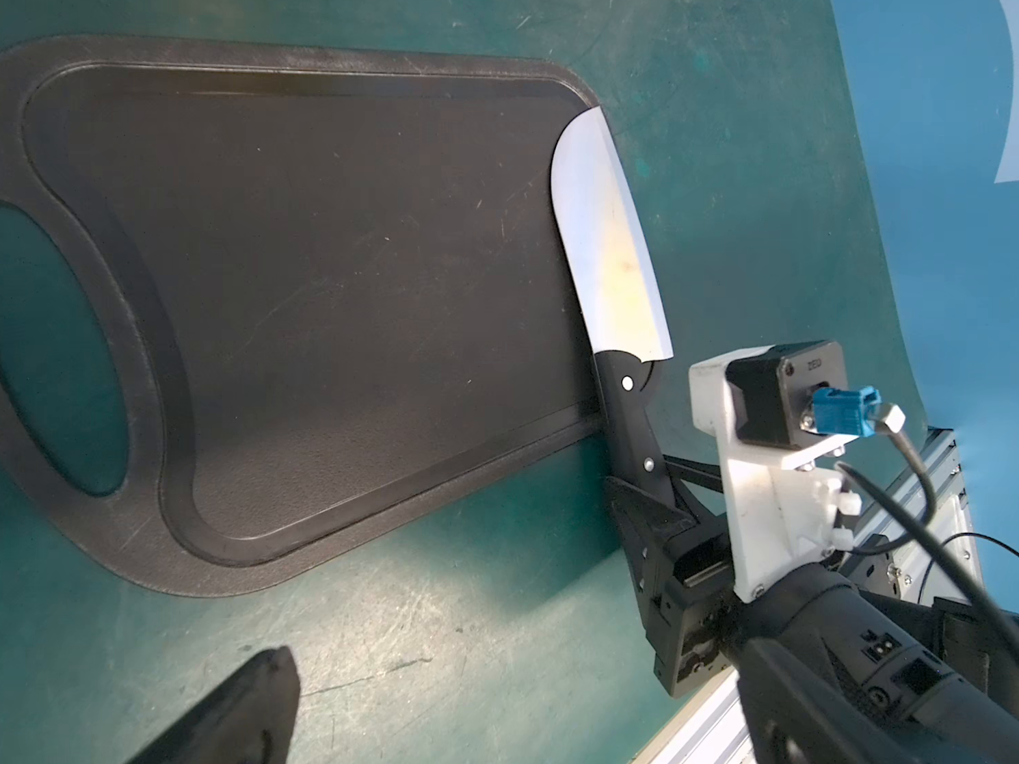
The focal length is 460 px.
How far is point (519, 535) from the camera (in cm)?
24.8
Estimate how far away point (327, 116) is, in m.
0.208
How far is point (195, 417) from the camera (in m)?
0.179
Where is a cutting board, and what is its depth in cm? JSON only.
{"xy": [298, 265], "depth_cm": 19.9}
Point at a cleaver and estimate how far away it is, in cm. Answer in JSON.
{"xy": [611, 232], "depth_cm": 28.0}
